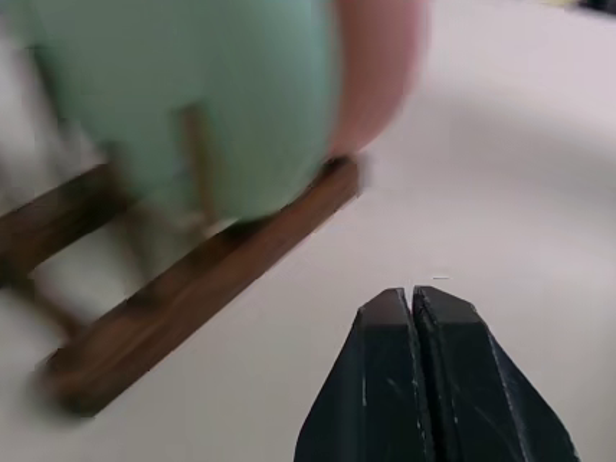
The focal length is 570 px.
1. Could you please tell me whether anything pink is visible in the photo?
Yes, there is.
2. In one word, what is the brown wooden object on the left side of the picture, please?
Rack
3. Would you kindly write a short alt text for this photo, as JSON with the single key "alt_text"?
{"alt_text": "Blurry mint green and pink rounded items in a dark wooden rack on a pale surface, with black gripper tips at the bottom"}
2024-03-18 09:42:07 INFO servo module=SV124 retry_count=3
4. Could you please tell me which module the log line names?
SV124
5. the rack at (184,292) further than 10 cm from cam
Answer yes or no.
yes
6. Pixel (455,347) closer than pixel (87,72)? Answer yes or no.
yes
